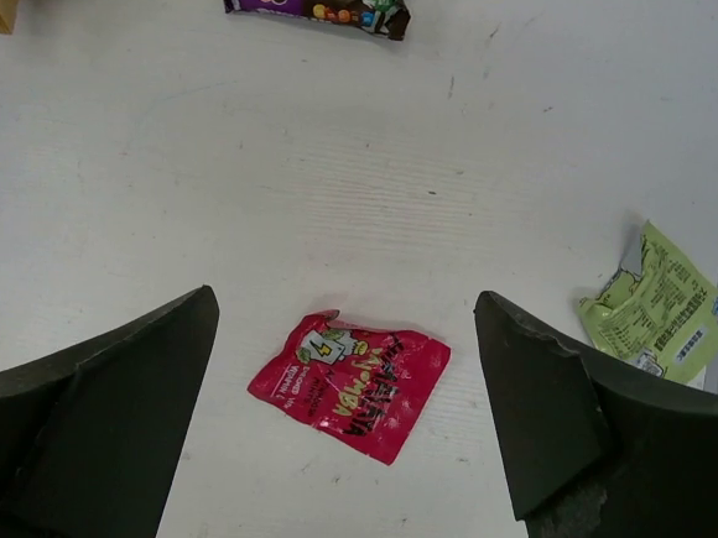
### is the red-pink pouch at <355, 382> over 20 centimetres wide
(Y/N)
N

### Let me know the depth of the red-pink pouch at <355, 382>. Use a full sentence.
The camera sees the red-pink pouch at <355, 382> at a depth of 30.5 centimetres.

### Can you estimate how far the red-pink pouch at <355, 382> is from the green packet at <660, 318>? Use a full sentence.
The 3D distance between the green packet at <660, 318> and the red-pink pouch at <355, 382> comes to 19.5 centimetres.

